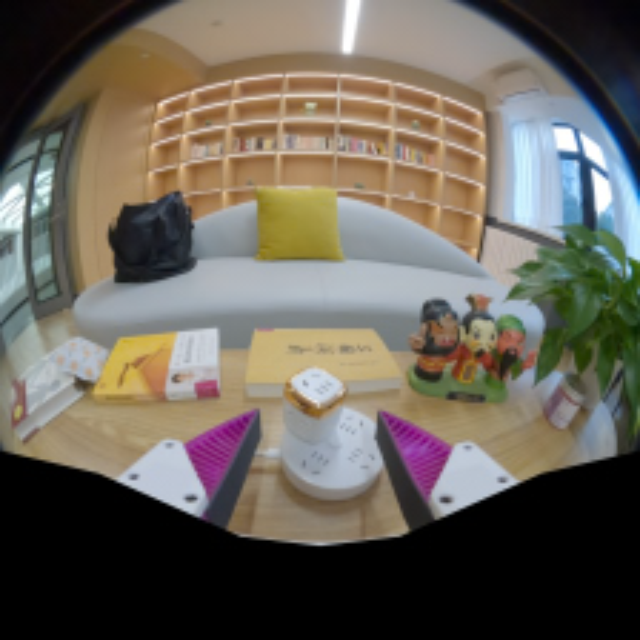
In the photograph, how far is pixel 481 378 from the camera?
320 mm

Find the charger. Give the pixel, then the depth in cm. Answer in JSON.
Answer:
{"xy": [315, 390], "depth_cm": 18.7}

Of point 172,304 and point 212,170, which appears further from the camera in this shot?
point 212,170

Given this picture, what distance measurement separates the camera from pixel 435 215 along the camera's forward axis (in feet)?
7.61

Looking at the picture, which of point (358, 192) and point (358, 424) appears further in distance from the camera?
point (358, 192)

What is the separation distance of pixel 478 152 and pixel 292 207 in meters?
2.50

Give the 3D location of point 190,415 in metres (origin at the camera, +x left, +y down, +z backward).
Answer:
(0.154, 0.114, -0.251)

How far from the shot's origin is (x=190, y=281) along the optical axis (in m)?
0.81

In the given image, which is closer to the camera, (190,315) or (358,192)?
(190,315)

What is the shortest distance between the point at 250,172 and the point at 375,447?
276.7 cm

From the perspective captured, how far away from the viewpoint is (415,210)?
2.45 meters

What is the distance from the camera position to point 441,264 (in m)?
1.18

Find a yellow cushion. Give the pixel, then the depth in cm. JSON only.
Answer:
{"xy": [298, 221], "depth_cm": 106.1}

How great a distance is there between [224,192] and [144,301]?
78.29 inches

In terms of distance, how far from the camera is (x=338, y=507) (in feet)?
0.57

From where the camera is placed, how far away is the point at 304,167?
2225 mm

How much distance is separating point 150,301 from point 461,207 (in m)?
3.12

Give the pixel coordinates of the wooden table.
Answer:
(115, 452)

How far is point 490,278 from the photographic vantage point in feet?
3.79

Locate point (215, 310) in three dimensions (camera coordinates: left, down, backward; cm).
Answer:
(29.8, -2.6, -67.0)

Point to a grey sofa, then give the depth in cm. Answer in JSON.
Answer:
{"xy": [287, 287], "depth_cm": 79.5}
